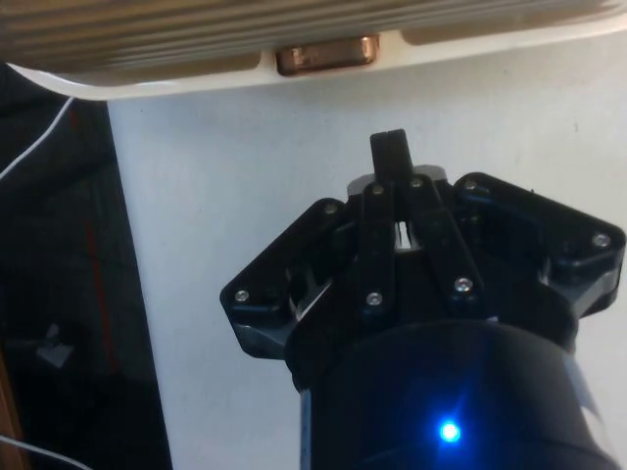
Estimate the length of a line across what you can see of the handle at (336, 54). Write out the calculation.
Actual size ≈ 4.2 cm
Edges: (276, 63), (378, 48)
Size in pixels = √((378 − 276)² + (63 − 48)²) = 103 px
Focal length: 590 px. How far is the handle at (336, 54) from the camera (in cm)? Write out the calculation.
Distance from the camera = focal length × actual size / size in pixels = 590 × 4.2 / 103 = 24.1 cm
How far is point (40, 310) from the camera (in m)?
1.615
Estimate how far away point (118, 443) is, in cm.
176.2
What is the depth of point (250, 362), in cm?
50.9
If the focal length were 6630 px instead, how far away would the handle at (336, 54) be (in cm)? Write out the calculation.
Distance from the camera = focal length × actual size / size in pixels = 6630 × 4.2 / 103 = 270.3 cm
